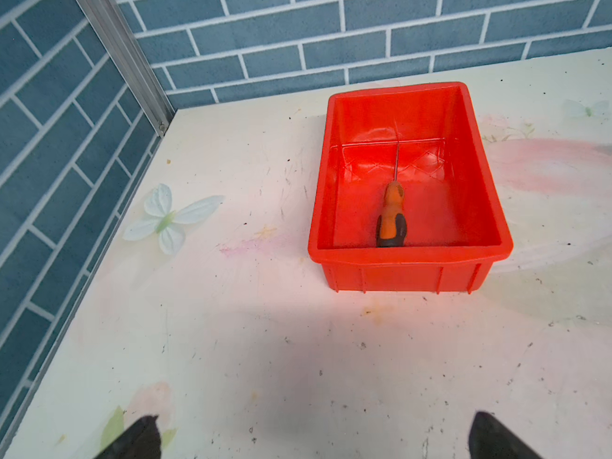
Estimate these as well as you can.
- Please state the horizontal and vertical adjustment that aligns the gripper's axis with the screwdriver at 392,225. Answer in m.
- right: 0.073 m, down: 0.026 m
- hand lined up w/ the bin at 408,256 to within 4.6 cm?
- no
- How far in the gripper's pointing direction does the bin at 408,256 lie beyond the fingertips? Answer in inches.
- 4.8 in
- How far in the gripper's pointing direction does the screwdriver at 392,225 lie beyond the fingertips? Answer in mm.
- 190 mm
